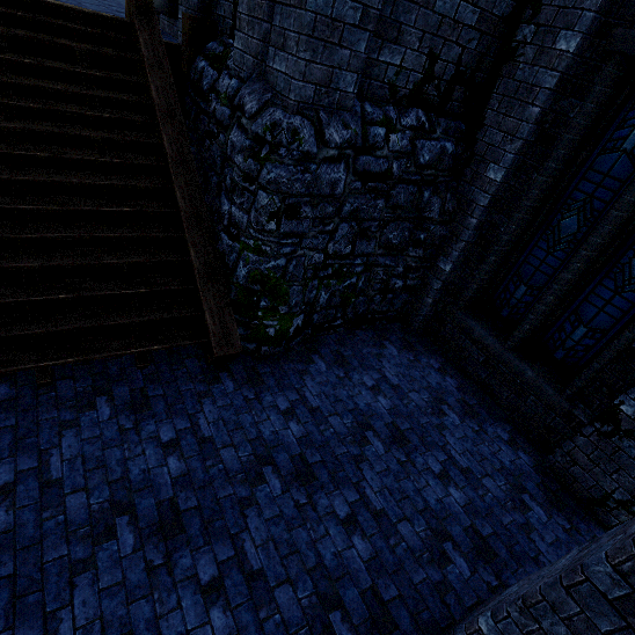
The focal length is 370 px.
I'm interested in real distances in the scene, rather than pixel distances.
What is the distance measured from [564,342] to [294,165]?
14.8ft

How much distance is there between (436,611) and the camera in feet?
11.3

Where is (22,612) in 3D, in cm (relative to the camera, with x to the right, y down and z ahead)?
(-225, 225, 260)

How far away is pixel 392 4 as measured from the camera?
170 inches

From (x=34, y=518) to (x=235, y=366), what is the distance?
2725 millimetres

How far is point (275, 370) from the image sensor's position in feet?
17.5

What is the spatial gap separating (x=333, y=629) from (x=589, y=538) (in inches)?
138

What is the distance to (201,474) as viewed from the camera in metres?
3.83

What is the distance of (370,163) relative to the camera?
4.91m

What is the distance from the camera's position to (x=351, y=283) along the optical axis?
594cm

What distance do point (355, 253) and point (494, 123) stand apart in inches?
101

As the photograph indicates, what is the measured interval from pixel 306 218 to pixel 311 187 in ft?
1.29

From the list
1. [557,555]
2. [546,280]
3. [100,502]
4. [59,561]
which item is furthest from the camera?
[546,280]

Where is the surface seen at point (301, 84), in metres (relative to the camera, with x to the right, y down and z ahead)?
(-0.18, -2.46, 4.06)

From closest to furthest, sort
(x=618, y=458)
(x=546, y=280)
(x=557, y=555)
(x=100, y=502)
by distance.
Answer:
(x=100, y=502), (x=557, y=555), (x=618, y=458), (x=546, y=280)

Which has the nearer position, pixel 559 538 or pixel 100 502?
pixel 100 502

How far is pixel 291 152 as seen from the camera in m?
4.30

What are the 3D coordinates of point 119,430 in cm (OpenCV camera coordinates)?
(-221, 126, 396)

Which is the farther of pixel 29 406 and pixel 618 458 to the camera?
pixel 618 458

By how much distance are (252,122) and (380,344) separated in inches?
155

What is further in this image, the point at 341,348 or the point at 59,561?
the point at 341,348

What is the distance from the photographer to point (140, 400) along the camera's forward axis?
4.33m

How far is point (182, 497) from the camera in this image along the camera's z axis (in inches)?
141
